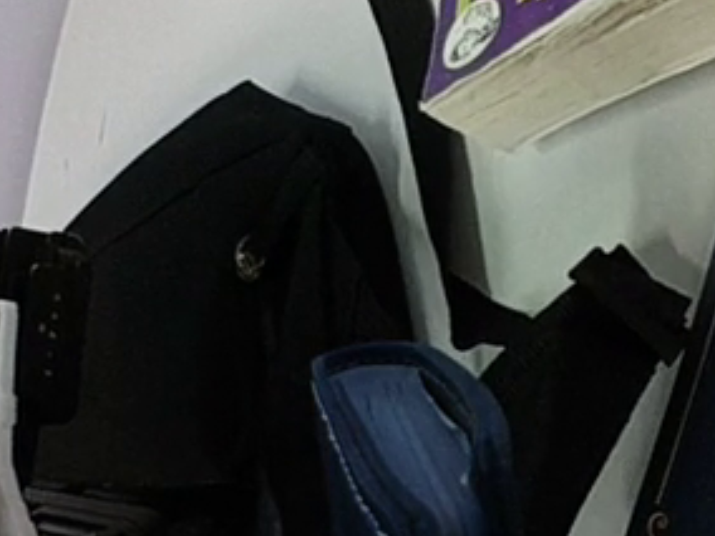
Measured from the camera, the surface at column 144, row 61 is 21.5 inches away.
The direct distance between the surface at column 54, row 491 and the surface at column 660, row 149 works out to 8.1 inches.
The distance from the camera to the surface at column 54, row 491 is 9.9 inches.
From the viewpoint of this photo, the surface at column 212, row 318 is 13.4 inches away.
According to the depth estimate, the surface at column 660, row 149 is 9.1 inches from the camera.
